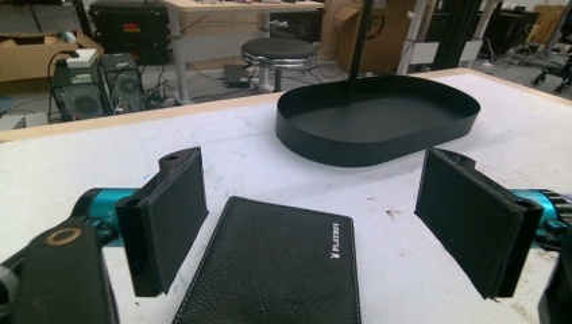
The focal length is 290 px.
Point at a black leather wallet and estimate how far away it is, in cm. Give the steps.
Location: (270, 266)
Edges: (201, 260), (355, 260)
Apparent span = 355 - 201 = 154 px
Real span ≈ 9.8 cm
Depth = focal length × real span / apparent span = 290 × 9.8 / 154 = 18.5 cm
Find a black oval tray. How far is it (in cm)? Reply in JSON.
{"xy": [377, 118], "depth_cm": 40.7}
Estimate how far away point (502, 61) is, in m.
3.442
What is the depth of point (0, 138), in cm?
31.4
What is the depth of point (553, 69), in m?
3.009
